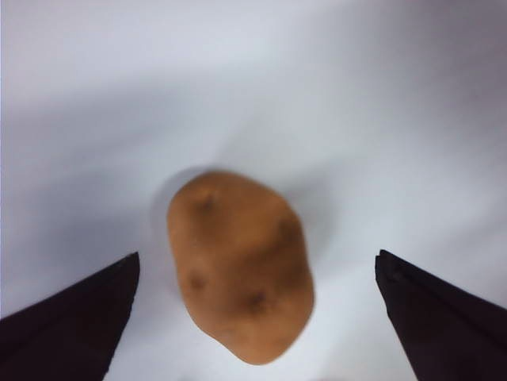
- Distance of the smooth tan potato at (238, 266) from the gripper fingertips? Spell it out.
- Three centimetres
